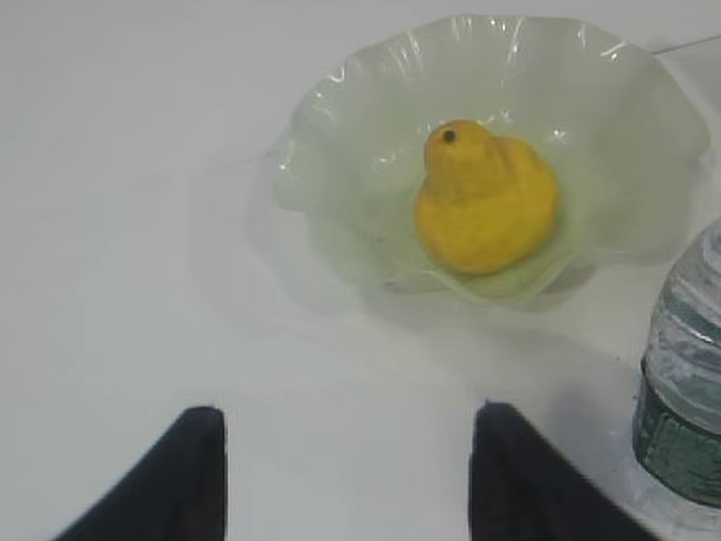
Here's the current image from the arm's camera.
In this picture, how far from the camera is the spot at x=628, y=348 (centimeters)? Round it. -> 40 cm
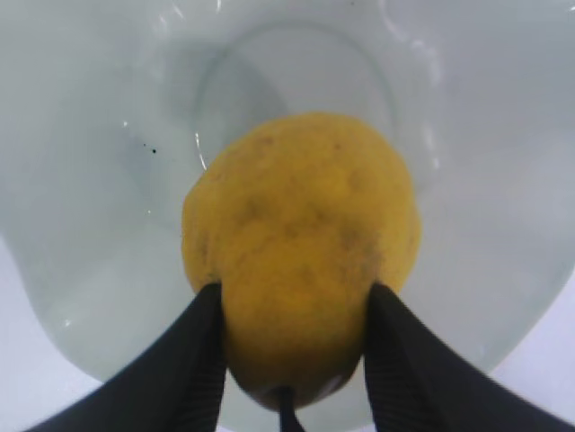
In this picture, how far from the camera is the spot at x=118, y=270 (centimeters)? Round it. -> 19 cm
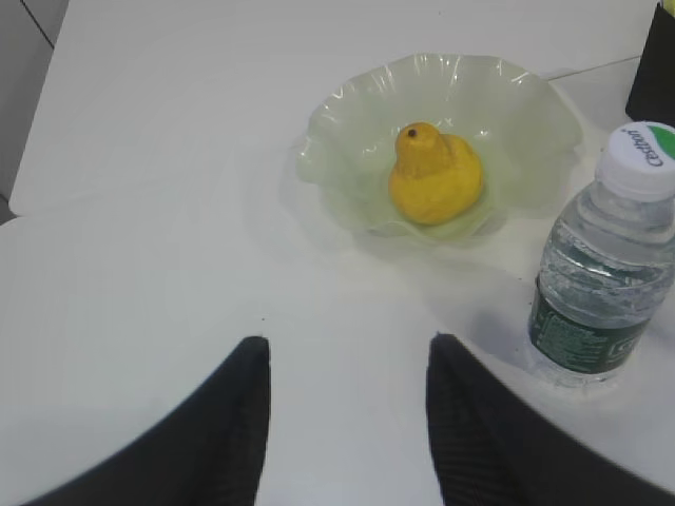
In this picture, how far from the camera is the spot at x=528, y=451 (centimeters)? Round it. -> 7 cm
